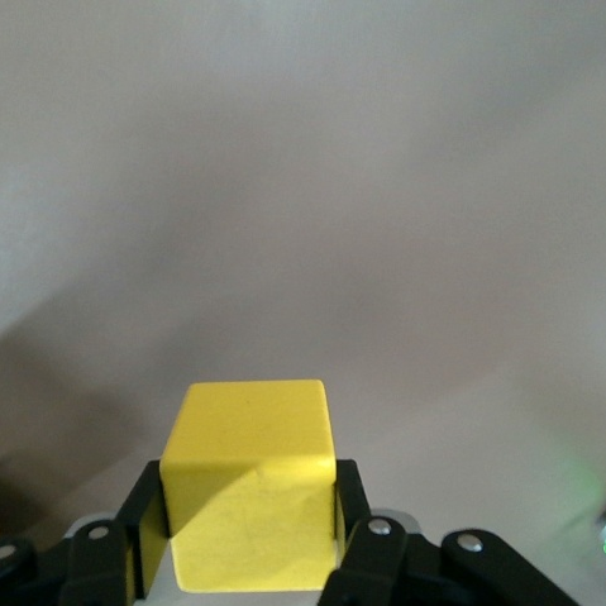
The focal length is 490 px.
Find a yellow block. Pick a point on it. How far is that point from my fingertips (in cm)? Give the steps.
Where the fingertips would meet: at (251, 483), depth ≈ 16.4 cm
Yellow block: at (248, 467), depth ≈ 13.4 cm
Forward = object depth - fingertip depth = 13.4 - 16.4 = -3.0 cm
Right of the fingertips ≈ 0.1 cm
Down from the fingertips ≈ -1.5 cm
Total distance = sqrt(forward^2 + right^2 + down^2) = sqrt((-3.0)^2 + 0.1^2 + (-1.5)^2) = 3.4 cm
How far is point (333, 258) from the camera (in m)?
0.407
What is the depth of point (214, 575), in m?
0.145
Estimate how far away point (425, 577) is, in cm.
10.4
